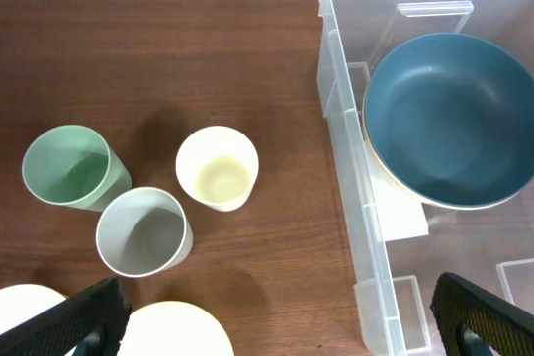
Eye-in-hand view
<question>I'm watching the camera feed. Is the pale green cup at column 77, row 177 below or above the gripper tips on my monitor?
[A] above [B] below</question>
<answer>A</answer>
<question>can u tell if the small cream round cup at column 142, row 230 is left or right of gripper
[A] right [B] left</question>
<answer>B</answer>
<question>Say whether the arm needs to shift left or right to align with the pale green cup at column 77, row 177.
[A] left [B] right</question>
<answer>A</answer>
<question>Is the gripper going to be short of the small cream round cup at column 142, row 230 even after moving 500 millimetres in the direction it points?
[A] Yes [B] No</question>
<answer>B</answer>
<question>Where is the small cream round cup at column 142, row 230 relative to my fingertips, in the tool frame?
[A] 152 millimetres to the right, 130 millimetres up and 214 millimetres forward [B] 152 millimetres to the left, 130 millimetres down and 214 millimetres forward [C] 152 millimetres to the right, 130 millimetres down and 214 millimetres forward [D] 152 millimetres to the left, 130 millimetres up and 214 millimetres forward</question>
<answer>B</answer>
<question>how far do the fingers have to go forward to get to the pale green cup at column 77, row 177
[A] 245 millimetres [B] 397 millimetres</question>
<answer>A</answer>
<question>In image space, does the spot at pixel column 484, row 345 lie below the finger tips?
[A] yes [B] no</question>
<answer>A</answer>
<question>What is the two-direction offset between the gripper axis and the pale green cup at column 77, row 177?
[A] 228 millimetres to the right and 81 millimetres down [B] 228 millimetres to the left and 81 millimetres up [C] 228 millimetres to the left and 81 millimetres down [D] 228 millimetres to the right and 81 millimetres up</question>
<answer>C</answer>
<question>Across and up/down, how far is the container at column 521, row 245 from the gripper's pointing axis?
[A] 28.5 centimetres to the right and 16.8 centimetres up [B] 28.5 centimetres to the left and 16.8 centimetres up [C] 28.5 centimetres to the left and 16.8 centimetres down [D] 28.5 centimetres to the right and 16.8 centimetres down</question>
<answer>D</answer>
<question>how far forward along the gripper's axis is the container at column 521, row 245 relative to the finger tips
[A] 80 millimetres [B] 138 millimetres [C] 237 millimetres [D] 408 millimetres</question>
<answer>C</answer>
